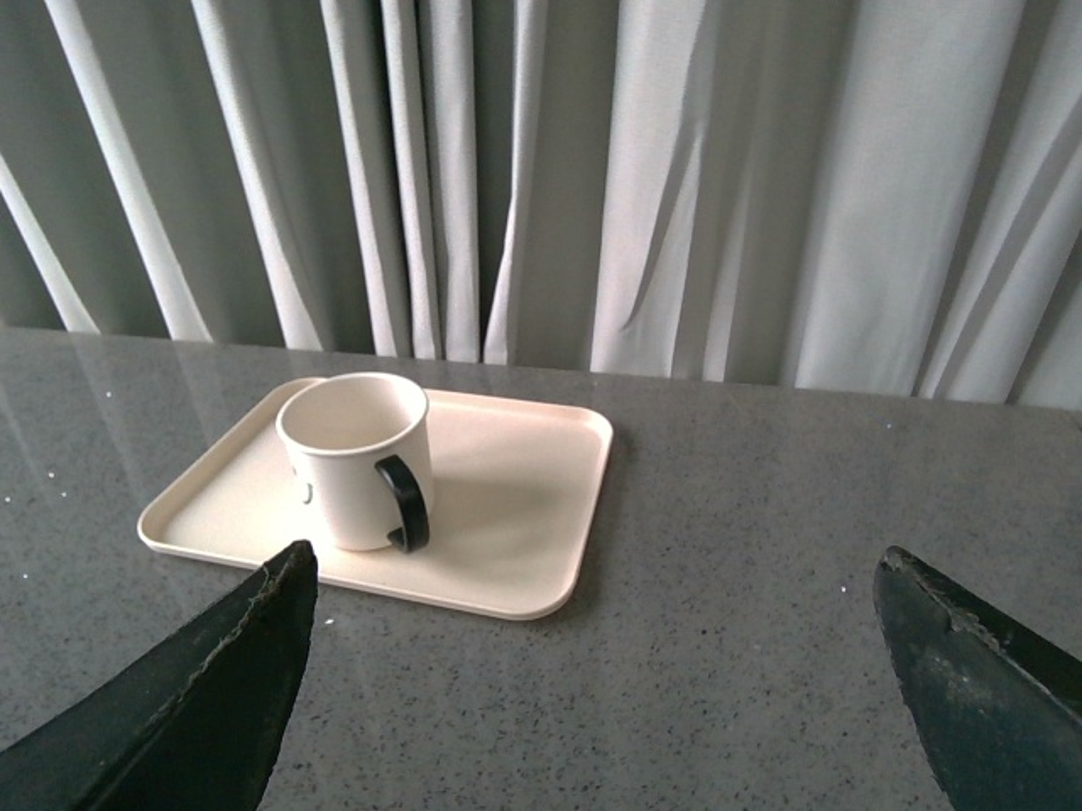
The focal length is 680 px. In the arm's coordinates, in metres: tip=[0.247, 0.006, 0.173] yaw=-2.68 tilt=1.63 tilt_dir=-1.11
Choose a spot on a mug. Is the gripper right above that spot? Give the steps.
Mug: at (350, 429)
Where the gripper would land: below the picture
Offset right in the picture ≈ -0.144 m
Offset up in the picture ≈ 0.326 m
Picture right, in the arm's axes = (cos(yaw), sin(yaw)) = (cos(-2.68), sin(-2.68)) = (-0.895, -0.445)
Picture up, in the arm's axes = (-sin(yaw), cos(yaw)) = (0.445, -0.895)
Move = offset right × picture right + offset up × picture up = -0.144 × (-0.895, -0.445) + 0.326 × (0.445, -0.895) = (0.274, -0.228) m
Target = tip + move = (0.247, 0.006) + (0.274, -0.228) = (0.521, -0.222) m
Length of the move = √(0.274² + (-0.228)²) = 0.356 m
Lined up (within 0.02 m)? 0.356 ≥ 0.02, so no
